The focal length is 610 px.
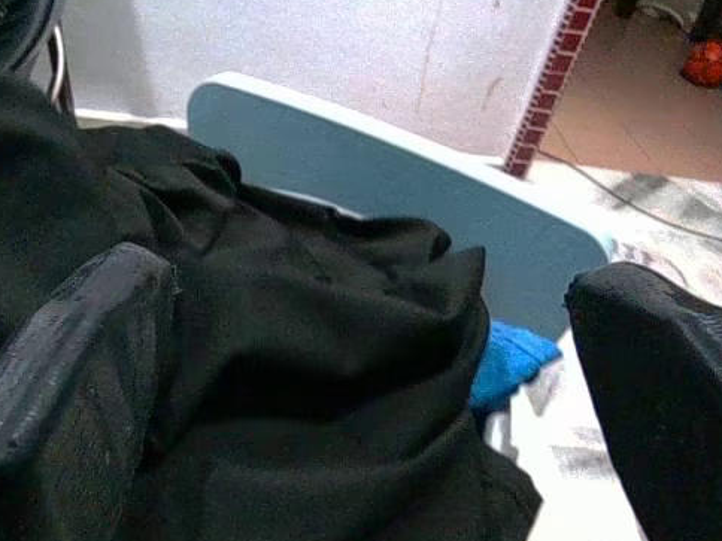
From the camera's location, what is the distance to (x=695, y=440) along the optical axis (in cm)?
7.1

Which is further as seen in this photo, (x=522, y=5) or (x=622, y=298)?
(x=522, y=5)

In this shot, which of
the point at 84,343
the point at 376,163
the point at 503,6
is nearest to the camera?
the point at 84,343

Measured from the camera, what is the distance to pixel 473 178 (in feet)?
1.437

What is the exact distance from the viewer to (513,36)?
1.293 m

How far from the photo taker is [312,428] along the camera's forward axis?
0.883 ft

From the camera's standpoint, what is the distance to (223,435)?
0.248m

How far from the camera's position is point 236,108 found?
494 millimetres

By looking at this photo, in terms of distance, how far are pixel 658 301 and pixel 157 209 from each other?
0.311 metres

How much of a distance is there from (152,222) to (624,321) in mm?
300

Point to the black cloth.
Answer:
(297, 340)

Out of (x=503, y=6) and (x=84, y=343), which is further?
(x=503, y=6)

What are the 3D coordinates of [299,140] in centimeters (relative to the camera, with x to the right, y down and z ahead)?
(-5.0, -10.4, 47.8)

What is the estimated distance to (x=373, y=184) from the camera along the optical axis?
0.463 meters

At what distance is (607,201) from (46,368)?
1.635m

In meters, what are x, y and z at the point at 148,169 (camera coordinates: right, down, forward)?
(-0.134, -0.064, 0.370)

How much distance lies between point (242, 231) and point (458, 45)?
1053 millimetres

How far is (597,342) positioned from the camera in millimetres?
93
